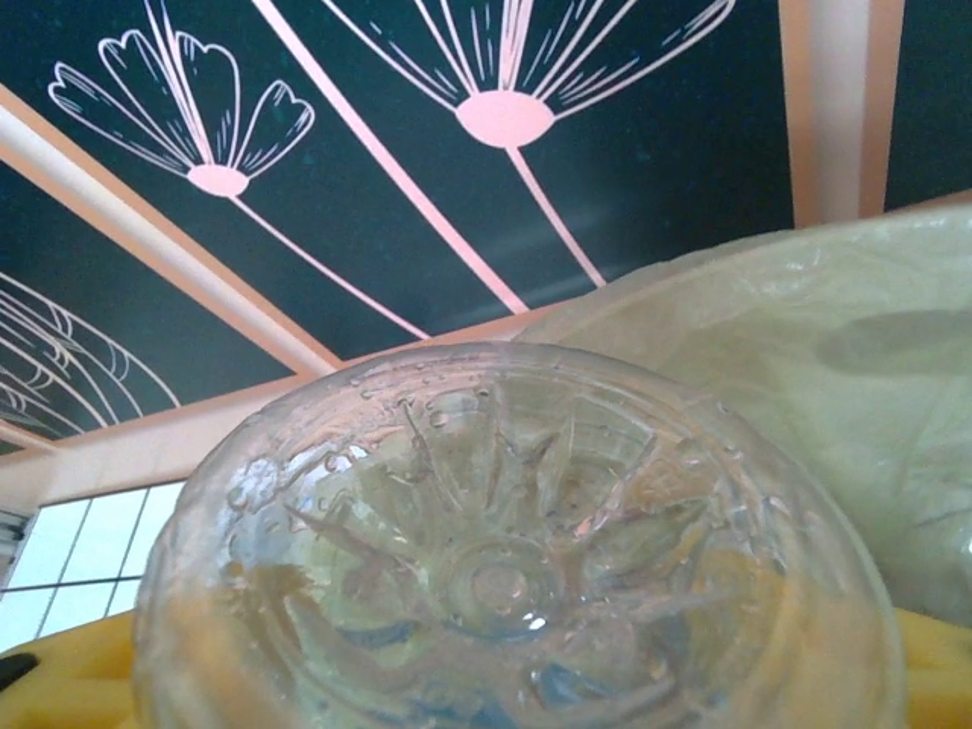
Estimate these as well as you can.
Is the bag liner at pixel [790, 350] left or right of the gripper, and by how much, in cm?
6.7 to the right

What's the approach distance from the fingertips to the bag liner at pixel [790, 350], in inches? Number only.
2.2

